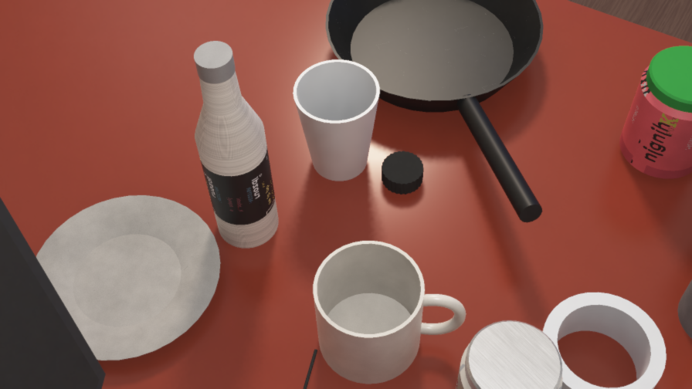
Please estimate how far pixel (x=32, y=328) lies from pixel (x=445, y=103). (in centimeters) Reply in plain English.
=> That's roughly 52.6 cm.
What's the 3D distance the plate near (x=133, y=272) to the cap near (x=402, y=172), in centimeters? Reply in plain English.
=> About 28.0 cm apart.
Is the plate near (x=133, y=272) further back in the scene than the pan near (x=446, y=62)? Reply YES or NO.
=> NO.
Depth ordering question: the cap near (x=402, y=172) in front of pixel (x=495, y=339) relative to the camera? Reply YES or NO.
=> NO.
